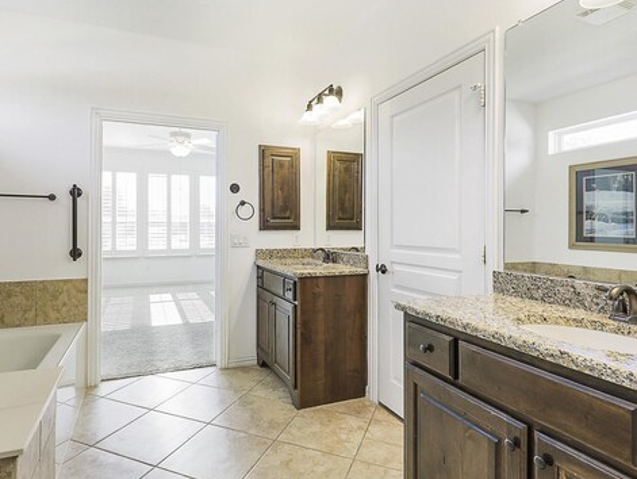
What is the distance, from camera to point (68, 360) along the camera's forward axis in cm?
222

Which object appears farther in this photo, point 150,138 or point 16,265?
point 150,138

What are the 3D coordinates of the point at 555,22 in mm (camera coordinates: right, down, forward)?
(942, -873, 1567)

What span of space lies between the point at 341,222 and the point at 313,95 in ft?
4.11

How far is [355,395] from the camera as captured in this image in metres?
2.79

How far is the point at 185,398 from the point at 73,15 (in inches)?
114

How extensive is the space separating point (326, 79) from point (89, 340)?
2.90 meters

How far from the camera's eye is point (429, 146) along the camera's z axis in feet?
7.27

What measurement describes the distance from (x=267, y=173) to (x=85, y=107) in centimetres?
151

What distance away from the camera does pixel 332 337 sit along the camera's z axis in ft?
8.77

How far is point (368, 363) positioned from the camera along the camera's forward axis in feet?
9.15

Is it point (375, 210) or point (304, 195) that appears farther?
point (304, 195)

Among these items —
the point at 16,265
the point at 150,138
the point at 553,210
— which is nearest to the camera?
the point at 553,210

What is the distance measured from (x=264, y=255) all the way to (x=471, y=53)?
2191 millimetres

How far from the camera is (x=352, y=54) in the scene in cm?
297

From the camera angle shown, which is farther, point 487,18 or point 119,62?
point 119,62

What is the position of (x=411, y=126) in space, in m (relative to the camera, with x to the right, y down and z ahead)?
(0.56, -0.69, 2.35)

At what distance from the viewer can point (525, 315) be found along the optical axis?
4.52 feet

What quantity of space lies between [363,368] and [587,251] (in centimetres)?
170

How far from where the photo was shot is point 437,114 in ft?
7.05

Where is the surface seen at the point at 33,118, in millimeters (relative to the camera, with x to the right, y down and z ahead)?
(-2095, -887, 2604)

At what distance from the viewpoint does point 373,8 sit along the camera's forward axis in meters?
2.66

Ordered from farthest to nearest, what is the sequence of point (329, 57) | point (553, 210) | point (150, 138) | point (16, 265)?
1. point (150, 138)
2. point (329, 57)
3. point (16, 265)
4. point (553, 210)
